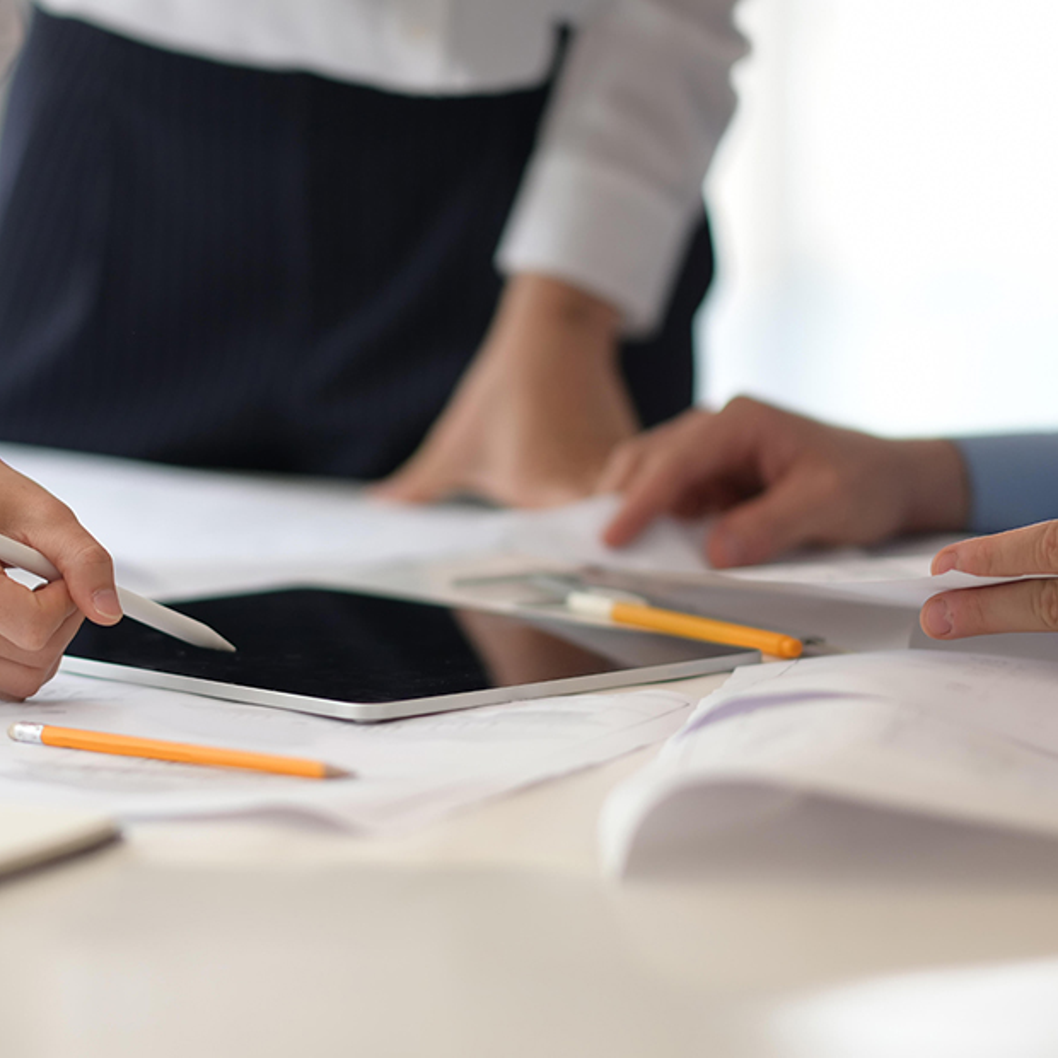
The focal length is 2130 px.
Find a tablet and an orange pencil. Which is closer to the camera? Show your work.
Tablet: pixel (384, 656), depth ≈ 82.0 cm
Orange pencil: pixel (171, 751), depth ≈ 67.7 cm
Comparison: 67.7 < 82.0
Answer: orange pencil
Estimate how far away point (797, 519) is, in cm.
105.6
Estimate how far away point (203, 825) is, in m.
0.621
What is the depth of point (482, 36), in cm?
145.7
